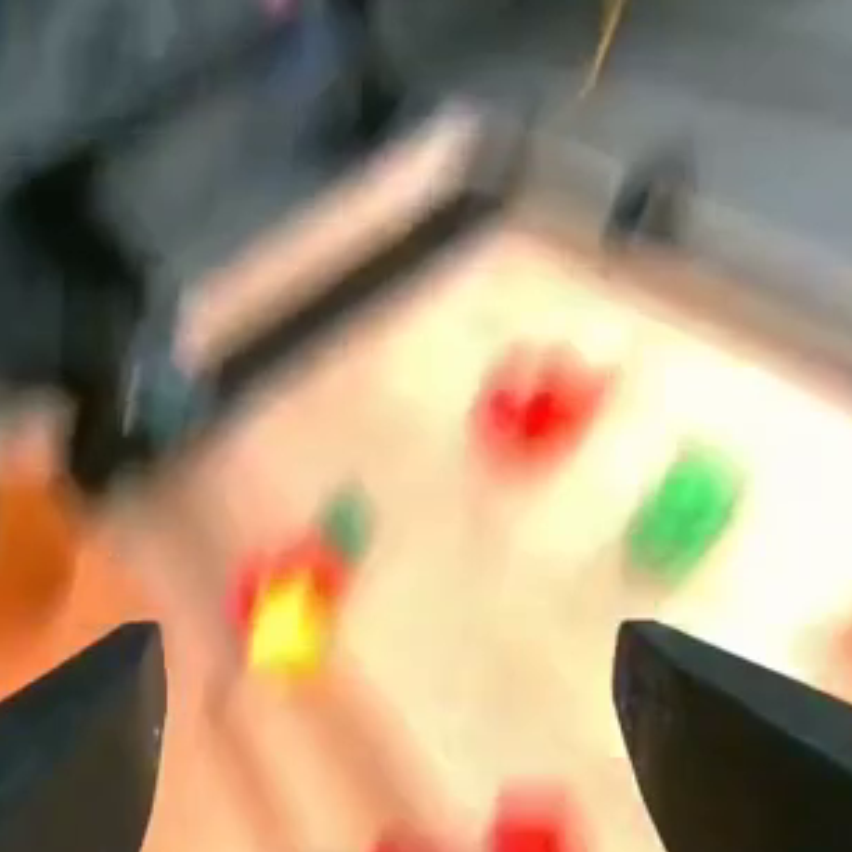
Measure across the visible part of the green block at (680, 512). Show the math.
Physical size ~ 4.0 cm
Endpoints: (651, 492), (717, 539)
Size in the image = sqrt((717 - 651)**2 + (539 - 492)**2) = 81 px
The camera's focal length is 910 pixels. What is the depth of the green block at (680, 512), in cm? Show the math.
Distance from the camera = focal length * physical size / size in the image = 910 * 4.0 / 81 = 44.9 cm
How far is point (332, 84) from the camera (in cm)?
308.7
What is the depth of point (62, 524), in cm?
57.8
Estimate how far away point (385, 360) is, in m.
0.668
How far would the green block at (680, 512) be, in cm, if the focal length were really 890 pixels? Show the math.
Distance from the camera = focal length * physical size / size in the image = 890 * 4.0 / 81 = 44.0 cm
